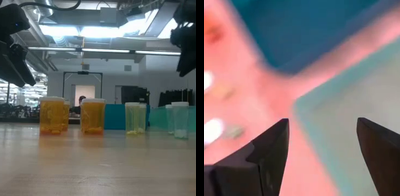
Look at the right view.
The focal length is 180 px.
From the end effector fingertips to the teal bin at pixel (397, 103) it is 18.8 cm.
